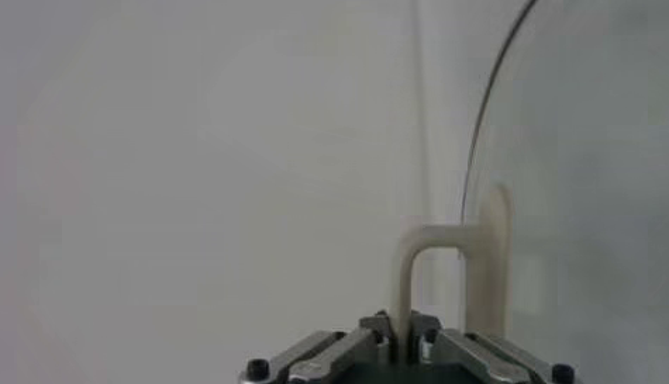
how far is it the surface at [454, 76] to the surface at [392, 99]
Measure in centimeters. 11.0
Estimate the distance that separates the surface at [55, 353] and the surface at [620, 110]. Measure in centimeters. 60.2
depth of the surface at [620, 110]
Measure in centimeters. 20.8
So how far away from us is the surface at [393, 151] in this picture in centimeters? 53.7
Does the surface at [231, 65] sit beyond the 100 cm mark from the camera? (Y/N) N
